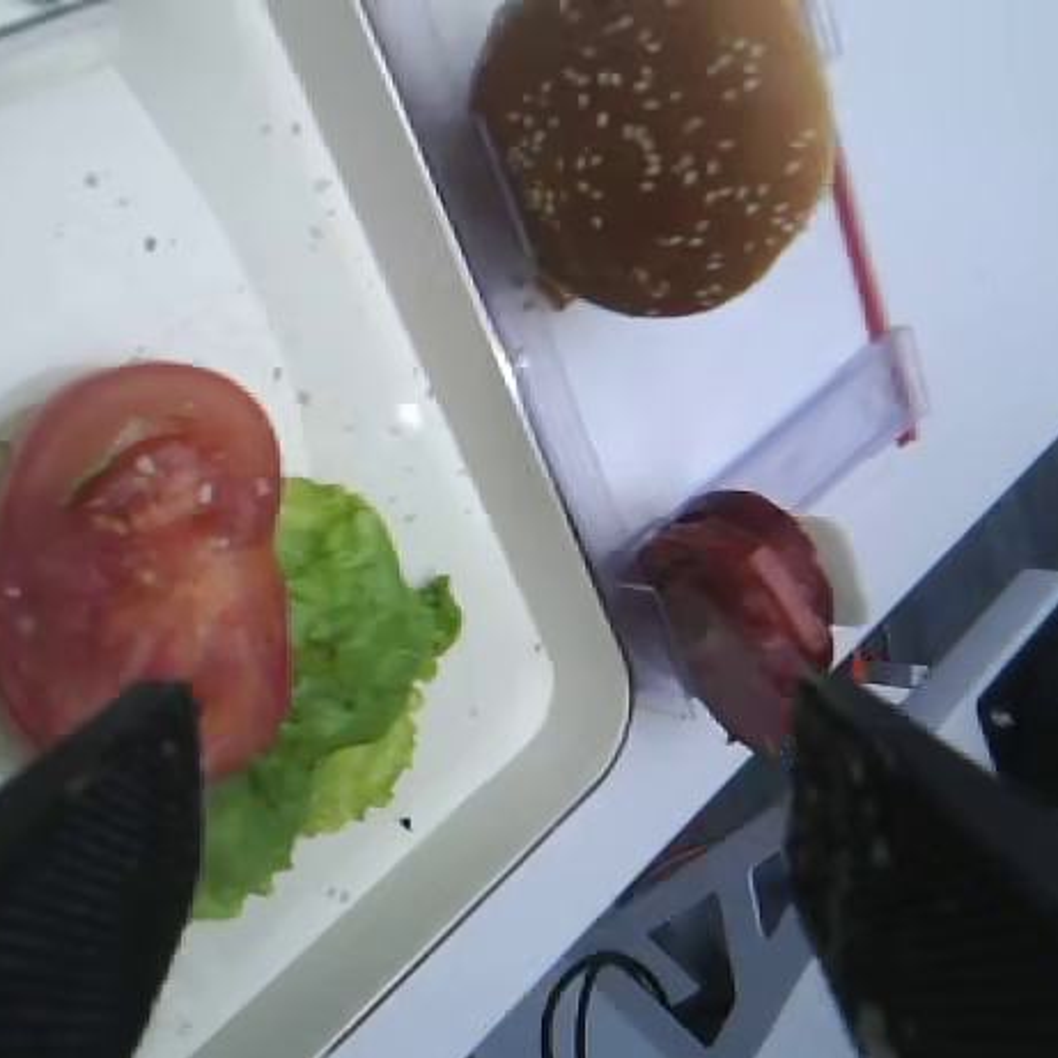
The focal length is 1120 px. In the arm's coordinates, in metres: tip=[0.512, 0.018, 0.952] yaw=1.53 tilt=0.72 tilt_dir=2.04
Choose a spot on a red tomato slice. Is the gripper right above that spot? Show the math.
Red tomato slice: pixel (131, 568)
Going straight down, the gripper lands at: (87, 618)
Error right in the picture ≈ 0.010 m
Error up in the picture ≈ 0.009 m
Picture right, in the arm's axes = (cos(yaw), sin(yaw)) = (cos(1.53), sin(1.53)) = (0.041, 0.999)
Picture up, in the arm's axes = (-sin(yaw), cos(yaw)) = (-0.999, 0.041)
Move = error right × picture right + error up × picture up = 0.010 × (0.041, 0.999) + 0.009 × (-0.999, 0.041) = (-0.009, 0.010) m
Target = tip + move = (0.512, 0.018) + (-0.009, 0.010) = (0.503, 0.028) m
Distance to move = √((-0.009)² + 0.010²) = 0.013 m
Lined up (within 0.02 m)? 0.013 < 0.02, so yes
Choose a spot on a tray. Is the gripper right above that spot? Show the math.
Tray: pixel (106, 184)
Going straight down, the gripper lands at: (87, 618)
Error right in the picture ≈ 0.014 m
Error up in the picture ≈ 0.092 m
Picture right, in the arm's axes = (cos(yaw), sin(yaw)) = (cos(1.53), sin(1.53)) = (0.041, 0.999)
Picture up, in the arm's axes = (-sin(yaw), cos(yaw)) = (-0.999, 0.041)
Move = error right × picture right + error up × picture up = 0.014 × (0.041, 0.999) + 0.092 × (-0.999, 0.041) = (-0.091, 0.018) m
Target = tip + move = (0.512, 0.018) + (-0.091, 0.018) = (0.421, 0.036) m
Distance to move = √((-0.091)² + 0.018²) = 0.093 m
Lined up (within 0.02 m)? 0.093 ≥ 0.02, so no
